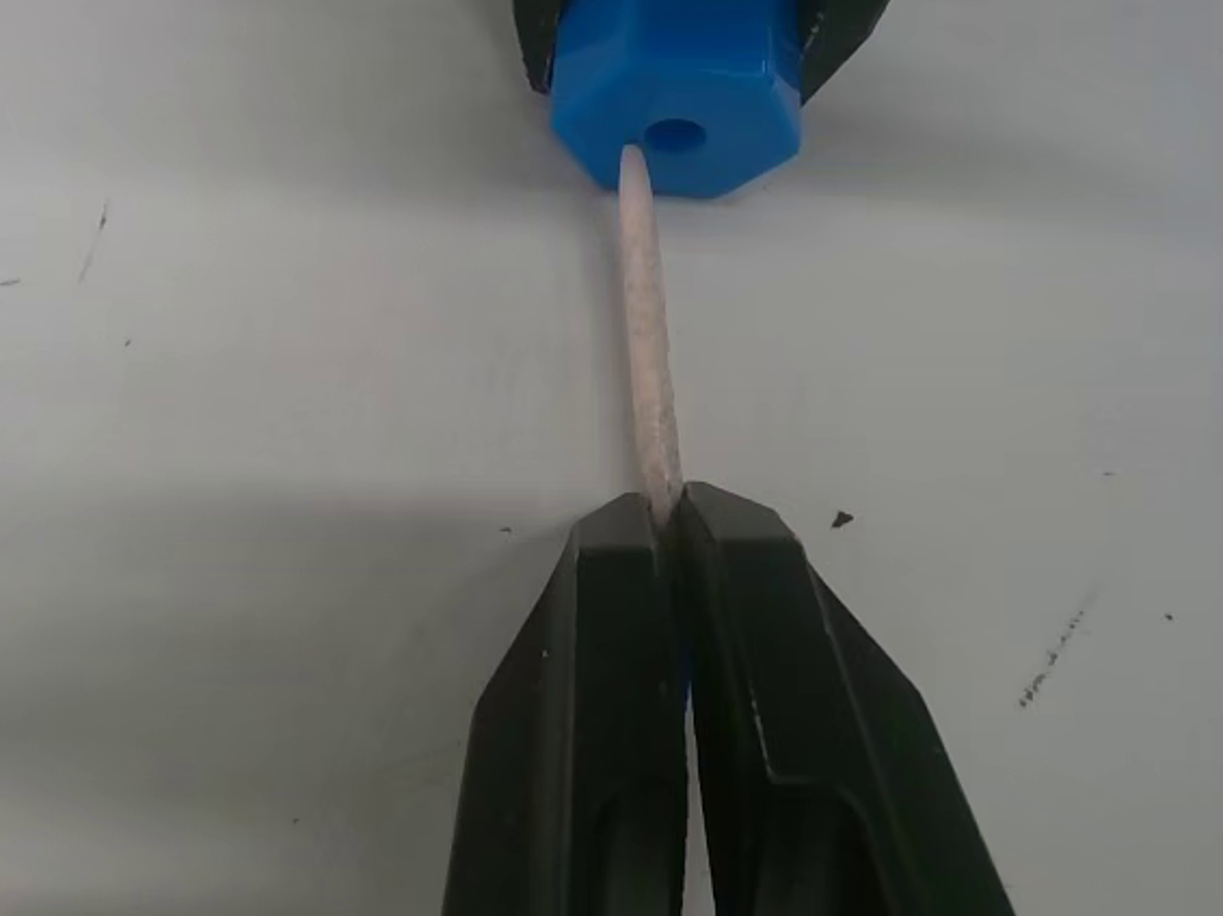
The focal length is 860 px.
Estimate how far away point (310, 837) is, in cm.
9.4
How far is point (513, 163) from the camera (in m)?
0.119
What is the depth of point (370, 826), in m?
0.094
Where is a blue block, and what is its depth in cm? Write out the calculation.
Position in the image: (679, 55)
Endpoints: (556, 59), (798, 59)
Apparent size = 798 - 556 = 242 px
Actual size ≈ 2.9 cm
Depth = focal length * actual size / apparent size = 860 * 2.9 / 242 = 10.3 cm
